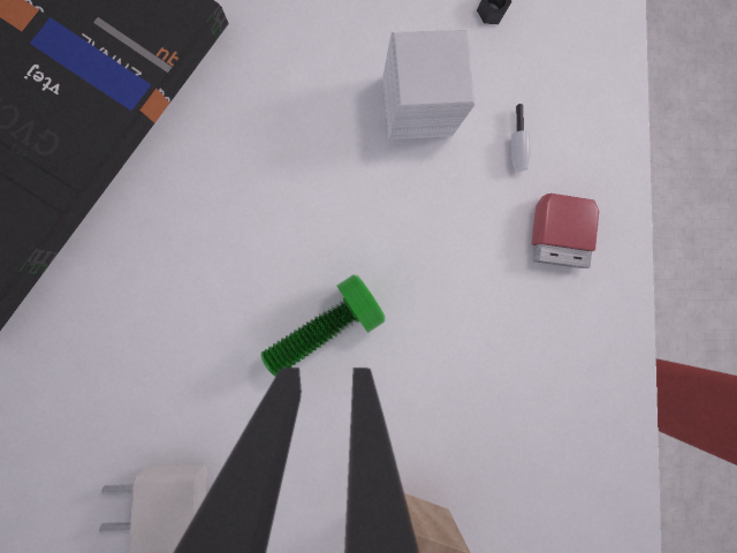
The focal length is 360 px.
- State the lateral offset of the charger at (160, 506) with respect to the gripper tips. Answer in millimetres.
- left: 92 millimeters
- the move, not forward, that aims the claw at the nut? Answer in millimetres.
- right: 85 millimeters; up: 123 millimeters
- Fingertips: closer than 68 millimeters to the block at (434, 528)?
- no
